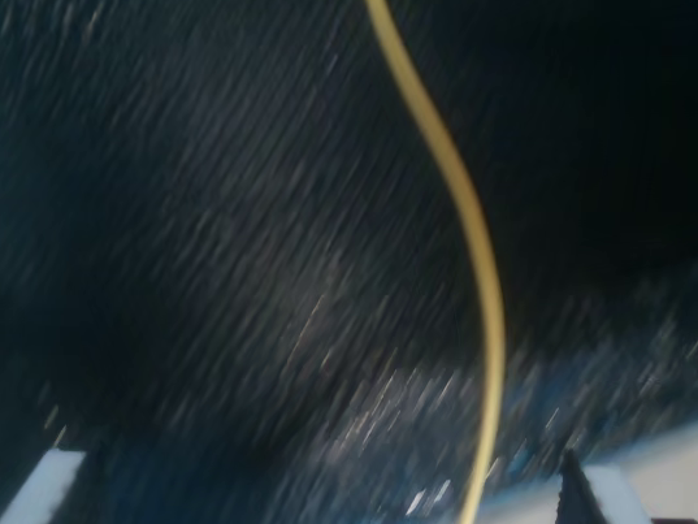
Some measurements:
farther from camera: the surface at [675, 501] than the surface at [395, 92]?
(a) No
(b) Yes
(a) No
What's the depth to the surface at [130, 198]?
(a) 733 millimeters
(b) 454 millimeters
(b) 454 millimeters
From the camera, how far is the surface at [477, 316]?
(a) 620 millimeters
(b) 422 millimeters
(b) 422 millimeters
